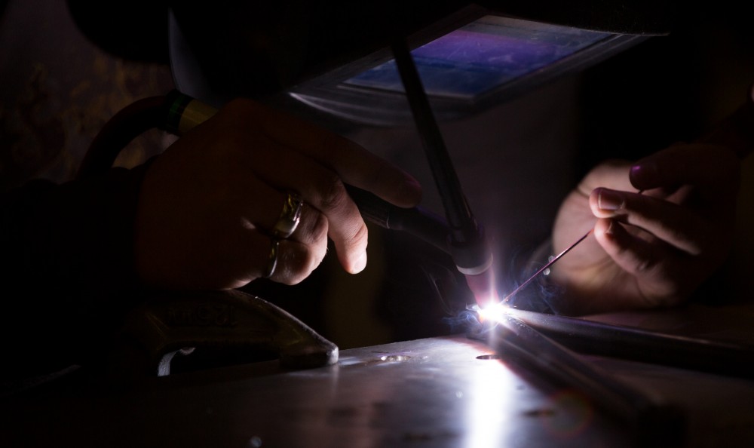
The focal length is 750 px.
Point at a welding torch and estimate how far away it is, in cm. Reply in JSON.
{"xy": [413, 219], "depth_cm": 42.0}
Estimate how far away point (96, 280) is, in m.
0.40
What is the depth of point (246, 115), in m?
0.41
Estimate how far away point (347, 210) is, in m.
0.42
